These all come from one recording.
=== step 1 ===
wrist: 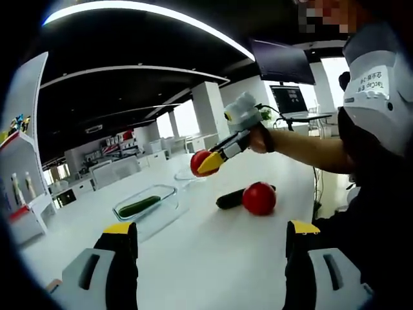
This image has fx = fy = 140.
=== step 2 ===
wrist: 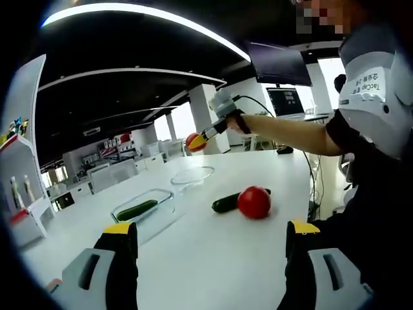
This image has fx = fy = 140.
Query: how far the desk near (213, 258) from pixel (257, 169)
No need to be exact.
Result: Approx. 44 cm.
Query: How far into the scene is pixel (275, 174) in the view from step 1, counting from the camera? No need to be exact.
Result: Approx. 45 cm.
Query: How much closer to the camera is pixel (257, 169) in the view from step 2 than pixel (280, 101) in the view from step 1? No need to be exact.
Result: 25 cm.
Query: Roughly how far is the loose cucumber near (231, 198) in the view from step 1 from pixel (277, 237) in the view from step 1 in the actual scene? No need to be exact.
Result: Approx. 16 cm.
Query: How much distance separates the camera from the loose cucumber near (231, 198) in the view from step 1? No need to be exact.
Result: Approx. 33 cm.
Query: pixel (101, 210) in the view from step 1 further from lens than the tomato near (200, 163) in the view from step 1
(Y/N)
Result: Y.
